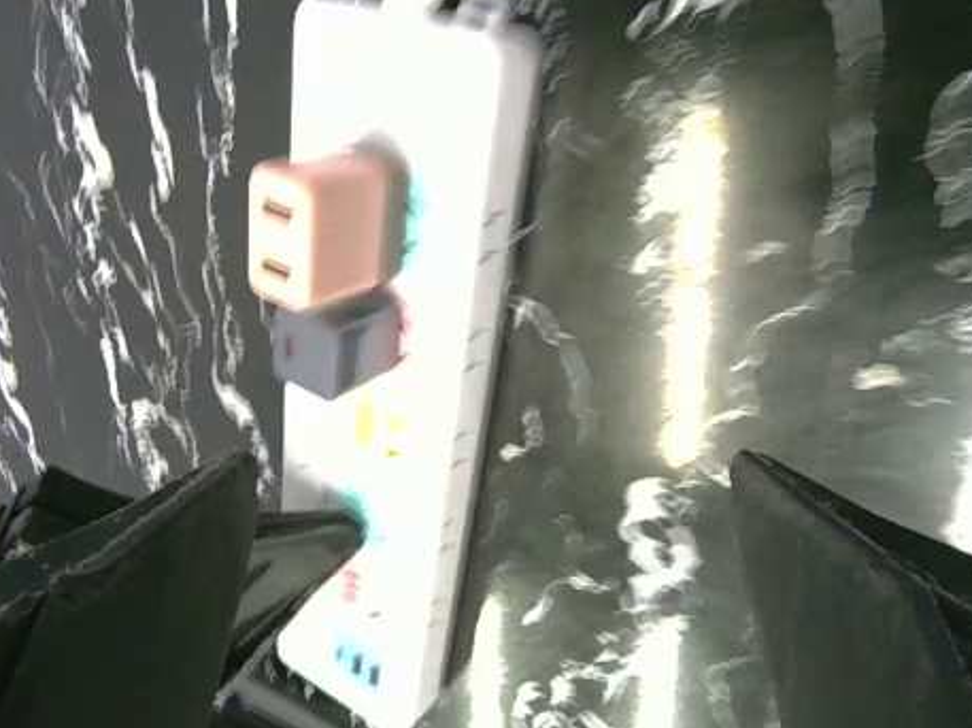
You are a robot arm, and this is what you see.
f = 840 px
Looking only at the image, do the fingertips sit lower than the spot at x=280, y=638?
no

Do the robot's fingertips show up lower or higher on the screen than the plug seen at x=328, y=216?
lower

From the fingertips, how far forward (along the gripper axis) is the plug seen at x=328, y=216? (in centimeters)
10.6

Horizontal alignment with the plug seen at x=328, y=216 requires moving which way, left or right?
left

